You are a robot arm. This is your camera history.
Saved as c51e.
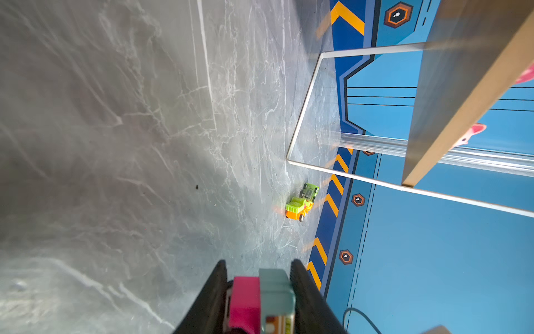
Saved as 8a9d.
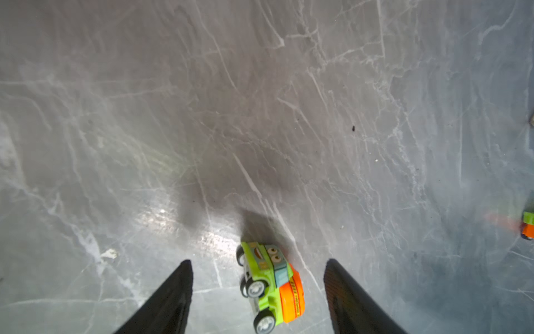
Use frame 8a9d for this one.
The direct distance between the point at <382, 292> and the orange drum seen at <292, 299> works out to 10.6 cm.
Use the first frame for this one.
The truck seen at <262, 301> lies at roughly 7.6 cm from the camera.
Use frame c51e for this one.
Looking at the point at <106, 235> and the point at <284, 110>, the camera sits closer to the point at <106, 235>.
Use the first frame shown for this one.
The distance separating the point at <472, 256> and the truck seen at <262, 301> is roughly 80.2 cm.
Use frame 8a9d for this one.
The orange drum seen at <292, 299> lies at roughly 11.4 cm from the camera.
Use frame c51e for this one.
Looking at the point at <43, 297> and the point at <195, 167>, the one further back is the point at <195, 167>.
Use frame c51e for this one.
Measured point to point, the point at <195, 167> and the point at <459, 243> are 80.5 cm apart.
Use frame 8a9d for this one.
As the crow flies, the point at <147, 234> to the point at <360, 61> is 16.7 cm.
